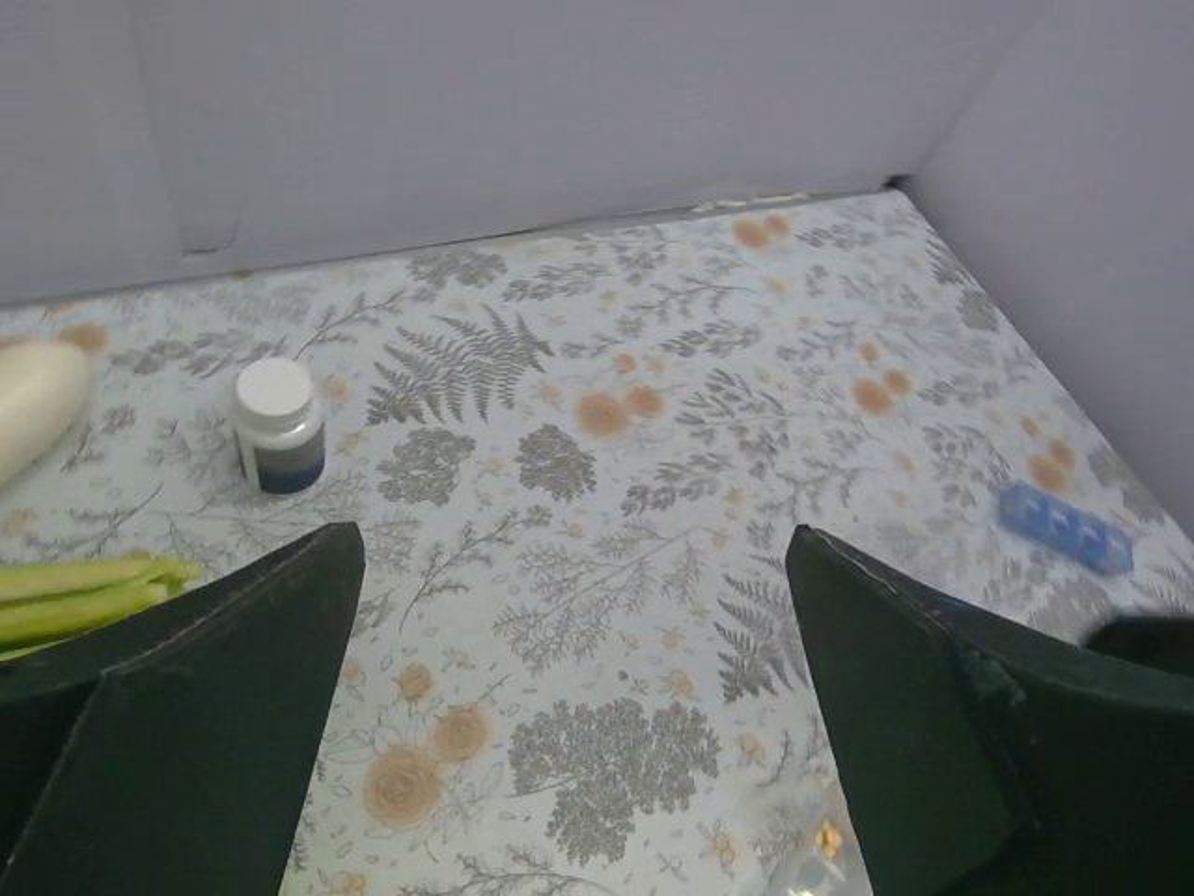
the blue pill-box strip longest dimension ... 12.5 cm
true width of the blue pill-box strip ... 4.1 cm
farther object (the blue pill-box strip | the white pill bottle) ... the blue pill-box strip
